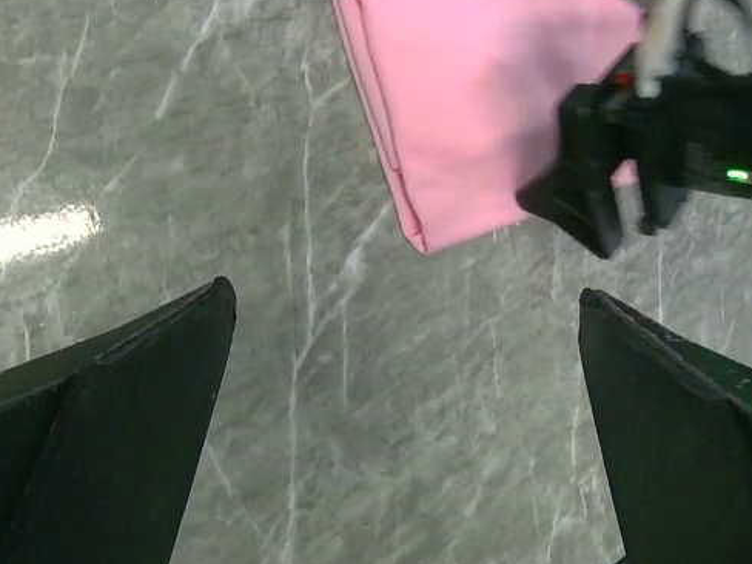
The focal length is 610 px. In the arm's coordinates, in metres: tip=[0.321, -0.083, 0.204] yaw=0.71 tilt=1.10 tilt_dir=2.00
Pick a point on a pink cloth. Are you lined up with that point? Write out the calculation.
Pink cloth: at (472, 16)
Where the gripper would land, going straight down: (242, 306)
Gap right in the image ≈ 0.131 m
Gap up in the image ≈ 0.189 m
Image right, in the arm's axes = (cos(yaw), sin(yaw)) = (cos(0.71), sin(0.71)) = (0.758, 0.652)
Image up, in the arm's axes = (-sin(yaw), cos(yaw)) = (-0.652, 0.758)
Move = gap right × image right + gap up × image up = 0.131 × (0.758, 0.652) + 0.189 × (-0.652, 0.758) = (-0.024, 0.229) m
New position = tip + move = (0.321, -0.083) + (-0.024, 0.229) = (0.297, 0.146) m
Distance to move = √((-0.024)² + 0.229²) = 0.230 m
Lined up (within 0.02 m)? 0.230 ≥ 0.02, so no
